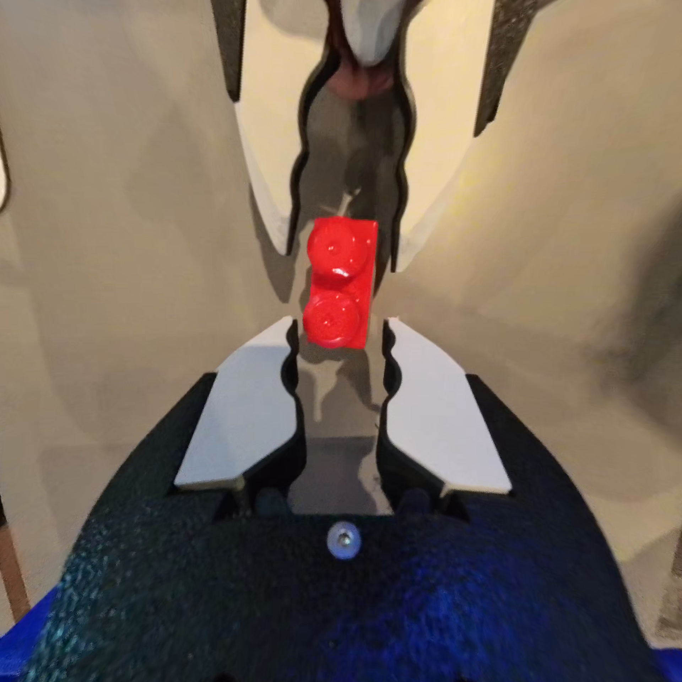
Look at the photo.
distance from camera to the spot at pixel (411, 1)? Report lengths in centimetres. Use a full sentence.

From the lens, the spot at pixel (411, 1) is about 10.8cm away.

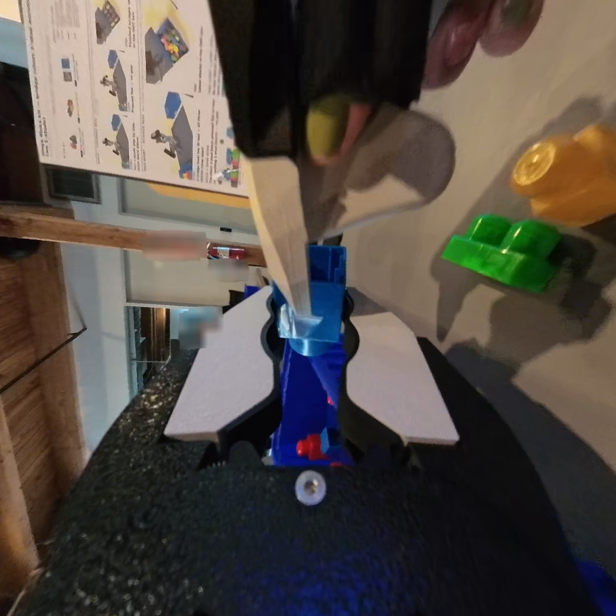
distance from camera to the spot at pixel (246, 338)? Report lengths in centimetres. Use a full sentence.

From the lens, the spot at pixel (246, 338) is about 9.2cm away.

